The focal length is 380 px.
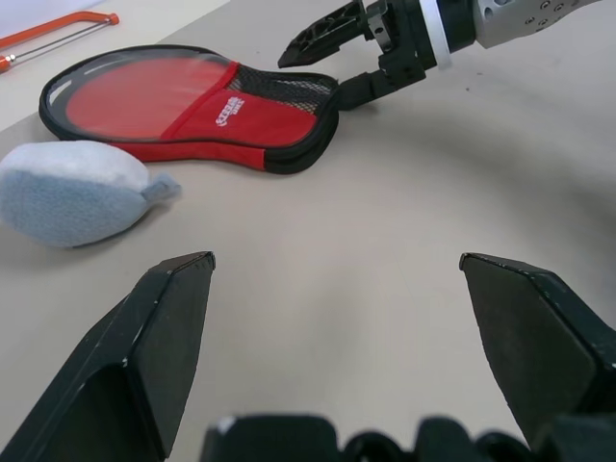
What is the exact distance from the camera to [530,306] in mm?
73

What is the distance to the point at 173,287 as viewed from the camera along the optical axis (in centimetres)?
7.4

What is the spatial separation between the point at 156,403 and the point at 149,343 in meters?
0.01

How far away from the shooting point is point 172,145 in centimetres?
29.6

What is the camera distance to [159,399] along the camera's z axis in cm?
6.5

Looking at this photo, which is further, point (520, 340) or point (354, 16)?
point (354, 16)

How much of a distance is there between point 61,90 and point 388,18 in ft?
0.96

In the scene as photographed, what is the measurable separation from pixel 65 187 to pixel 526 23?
30.4 cm

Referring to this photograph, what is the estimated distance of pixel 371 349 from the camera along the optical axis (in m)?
0.20

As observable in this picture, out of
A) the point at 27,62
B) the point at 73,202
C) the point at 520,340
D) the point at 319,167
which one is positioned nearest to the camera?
the point at 520,340

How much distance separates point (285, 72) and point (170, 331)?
0.33 meters

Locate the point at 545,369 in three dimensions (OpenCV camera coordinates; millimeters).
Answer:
(43, 25, 69)

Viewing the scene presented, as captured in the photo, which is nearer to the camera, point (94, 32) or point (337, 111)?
point (337, 111)

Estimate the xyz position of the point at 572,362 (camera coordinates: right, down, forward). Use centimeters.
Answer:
(4.4, 2.2, 6.2)

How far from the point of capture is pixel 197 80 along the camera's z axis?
35.6 cm

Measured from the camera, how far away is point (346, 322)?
211 millimetres

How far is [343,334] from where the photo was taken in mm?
206

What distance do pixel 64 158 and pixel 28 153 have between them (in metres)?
0.02

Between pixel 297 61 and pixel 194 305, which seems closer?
pixel 194 305

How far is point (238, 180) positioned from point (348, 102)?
0.400 ft

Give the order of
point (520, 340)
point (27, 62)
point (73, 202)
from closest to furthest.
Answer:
point (520, 340) → point (73, 202) → point (27, 62)

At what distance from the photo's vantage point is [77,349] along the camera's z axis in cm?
6.1

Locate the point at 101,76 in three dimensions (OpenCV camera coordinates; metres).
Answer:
(-0.201, -0.151, 0.365)
